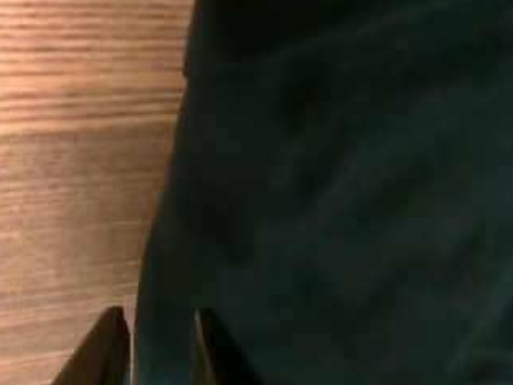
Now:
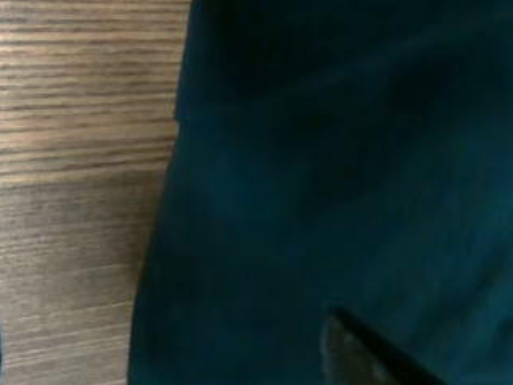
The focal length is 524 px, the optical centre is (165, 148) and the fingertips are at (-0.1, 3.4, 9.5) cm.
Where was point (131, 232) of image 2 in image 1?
[152, 187]
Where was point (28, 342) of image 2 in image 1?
[43, 297]
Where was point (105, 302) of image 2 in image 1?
[123, 258]
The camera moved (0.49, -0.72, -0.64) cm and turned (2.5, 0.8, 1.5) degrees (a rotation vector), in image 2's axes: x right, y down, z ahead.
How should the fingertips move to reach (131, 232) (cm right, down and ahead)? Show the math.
In image 1: (152, 187)
Lens distortion: small
Without the rotation = (152, 187) rotated by (-2.5, -0.8, -1.5) degrees = (146, 211)
Disparity in y = 211 - 232 = -21 px
Pixels from centre = 211 - 148 = 63 px
Depth = (focal length * move down - pixels from centre * move ahead) / disparity = (524 * (-0.72) - 63 * (-0.64)) / (-21) = (-377.28 - (-40.32)) / (-21) = -336.96 / (-21) = 16.0 cm
Right of the camera = (x - centre x) * depth / focal length = (131 - 165) * 16.0 / 524 = -1.0 cm
Down from the camera = (y - centre y) * depth / focal length = (232 - 148) * 16.0 / 524 = 2.6 cm
From the fingertips = (right, down, depth) - fingertips = (-1.0, 2.6, 16.0) - (-0.1, 3.4, 9.5) = (-0.9, -0.8, 6.5) cm
Between the fingers? no
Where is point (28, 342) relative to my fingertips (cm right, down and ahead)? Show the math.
In image 1: (43, 297)
Lens distortion: small
Without the rotation = (43, 297) rotated by (-2.5, -0.8, -1.5) degrees = (38, 326)
Disparity in y = 326 - 342 = -16 px
Pixels from centre = 326 - 148 = 178 px
Depth = (focal length * move down - pixels from centre * move ahead) / disparity = (524 * (-0.72) - 178 * (-0.64)) / (-16) = (-377.28 - (-113.92)) / (-16) = -263.36 / (-16) = 16.5 cm
Right of the camera = (x - centre x) * depth / focal length = (28 - 165) * 16.5 / 524 = -4.3 cm
Down from the camera = (y - centre y) * depth / focal length = (342 - 148) * 16.5 / 524 = 6.1 cm
From the fingertips = (right, down, depth) - fingertips = (-4.3, 6.1, 16.5) - (-0.1, 3.4, 9.5) = (-4.2, 2.7, 7.0) cm
Between the fingers? no
